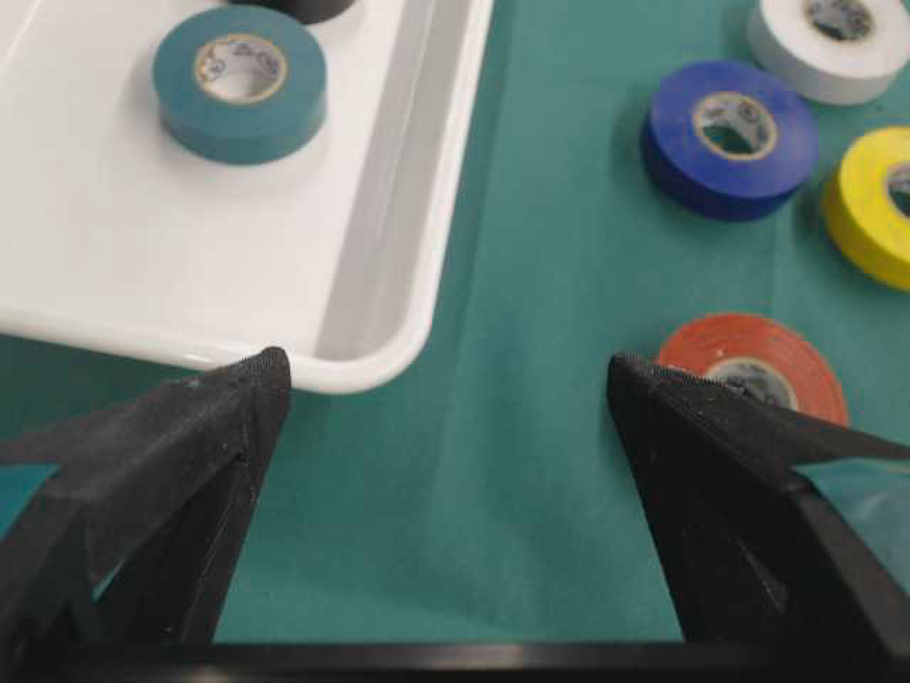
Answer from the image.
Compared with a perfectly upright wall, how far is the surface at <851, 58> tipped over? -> about 89 deg
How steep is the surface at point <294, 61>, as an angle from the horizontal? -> about 1 deg
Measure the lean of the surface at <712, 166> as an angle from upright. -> about 88 deg
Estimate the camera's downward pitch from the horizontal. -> about 63 deg
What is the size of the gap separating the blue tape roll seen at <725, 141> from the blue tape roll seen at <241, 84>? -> about 5.4 inches
